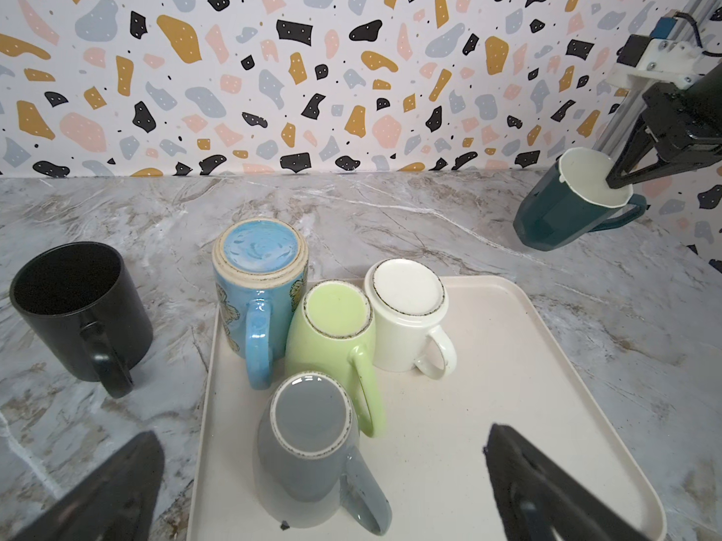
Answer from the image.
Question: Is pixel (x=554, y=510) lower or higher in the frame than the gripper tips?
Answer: Lower.

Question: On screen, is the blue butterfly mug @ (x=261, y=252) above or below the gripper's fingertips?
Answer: Above.

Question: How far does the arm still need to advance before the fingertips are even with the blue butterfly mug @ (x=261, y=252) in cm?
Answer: About 18.9 cm.

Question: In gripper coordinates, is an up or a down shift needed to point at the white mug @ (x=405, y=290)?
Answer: Down.

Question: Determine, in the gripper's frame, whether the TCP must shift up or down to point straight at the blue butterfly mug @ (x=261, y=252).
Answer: Down.

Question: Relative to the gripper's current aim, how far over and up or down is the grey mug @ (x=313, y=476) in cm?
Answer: 0.8 cm to the left and 11.2 cm down.

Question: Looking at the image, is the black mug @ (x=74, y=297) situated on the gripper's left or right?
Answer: Left.

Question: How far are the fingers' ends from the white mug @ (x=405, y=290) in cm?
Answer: About 22.9 cm.

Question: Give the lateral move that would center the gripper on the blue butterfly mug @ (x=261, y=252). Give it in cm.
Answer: 5.5 cm to the left.

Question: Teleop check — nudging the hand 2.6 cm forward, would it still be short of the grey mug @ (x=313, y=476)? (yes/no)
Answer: Yes.

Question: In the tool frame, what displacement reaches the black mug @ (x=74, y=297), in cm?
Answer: 24.1 cm to the left, 8.5 cm down and 20.5 cm forward.

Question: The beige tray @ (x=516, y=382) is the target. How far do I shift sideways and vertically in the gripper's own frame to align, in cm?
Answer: 20.0 cm to the right and 17.7 cm down.

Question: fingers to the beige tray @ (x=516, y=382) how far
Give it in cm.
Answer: About 32.9 cm.

